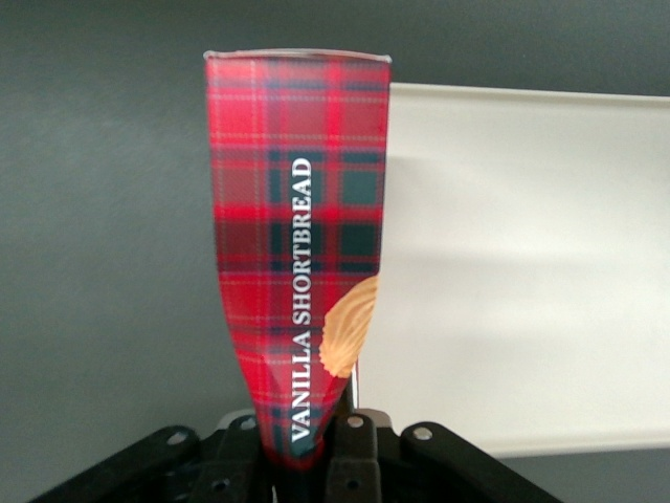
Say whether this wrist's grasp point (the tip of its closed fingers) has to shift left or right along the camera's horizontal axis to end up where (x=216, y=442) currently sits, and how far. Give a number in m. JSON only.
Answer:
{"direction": "left", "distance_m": 0.022}

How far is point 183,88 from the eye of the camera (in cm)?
25.6

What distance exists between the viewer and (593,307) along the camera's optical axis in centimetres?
30.7

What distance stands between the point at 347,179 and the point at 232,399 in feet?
0.78

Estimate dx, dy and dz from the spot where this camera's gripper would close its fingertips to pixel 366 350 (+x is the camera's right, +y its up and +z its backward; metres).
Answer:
(0.033, -0.014, -0.125)

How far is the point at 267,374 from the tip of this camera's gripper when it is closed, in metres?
0.07

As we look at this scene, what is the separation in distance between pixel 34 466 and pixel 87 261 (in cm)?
14.7

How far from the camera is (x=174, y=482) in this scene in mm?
104

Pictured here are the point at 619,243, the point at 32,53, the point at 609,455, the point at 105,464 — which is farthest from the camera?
the point at 609,455

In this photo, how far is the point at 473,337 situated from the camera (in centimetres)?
29.7

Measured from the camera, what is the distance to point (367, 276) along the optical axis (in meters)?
0.10

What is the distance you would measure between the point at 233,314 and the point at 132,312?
0.668 ft

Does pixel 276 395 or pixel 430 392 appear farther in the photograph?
pixel 430 392

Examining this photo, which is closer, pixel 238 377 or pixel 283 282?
pixel 283 282

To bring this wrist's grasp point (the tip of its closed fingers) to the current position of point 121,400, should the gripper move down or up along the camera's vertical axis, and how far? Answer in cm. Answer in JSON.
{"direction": "down", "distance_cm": 4.6}

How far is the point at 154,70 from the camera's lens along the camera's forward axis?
0.25m

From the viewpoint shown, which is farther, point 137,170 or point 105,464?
point 137,170

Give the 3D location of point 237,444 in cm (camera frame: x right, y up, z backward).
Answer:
(-2.7, -4.9, -10.6)

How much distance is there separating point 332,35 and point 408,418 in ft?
0.89

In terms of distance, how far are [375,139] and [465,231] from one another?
211mm

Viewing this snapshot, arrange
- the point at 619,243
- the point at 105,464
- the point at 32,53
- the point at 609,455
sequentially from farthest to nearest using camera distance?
the point at 609,455
the point at 619,243
the point at 32,53
the point at 105,464

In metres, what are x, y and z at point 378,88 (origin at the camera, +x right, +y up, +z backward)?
(0.009, 0.037, -0.090)

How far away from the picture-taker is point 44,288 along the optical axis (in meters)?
0.26

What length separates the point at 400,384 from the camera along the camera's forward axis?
29.4 centimetres

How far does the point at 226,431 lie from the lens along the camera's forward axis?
0.11 meters

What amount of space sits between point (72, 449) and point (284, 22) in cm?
31.8

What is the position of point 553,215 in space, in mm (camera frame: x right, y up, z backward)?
(157, 30, -294)
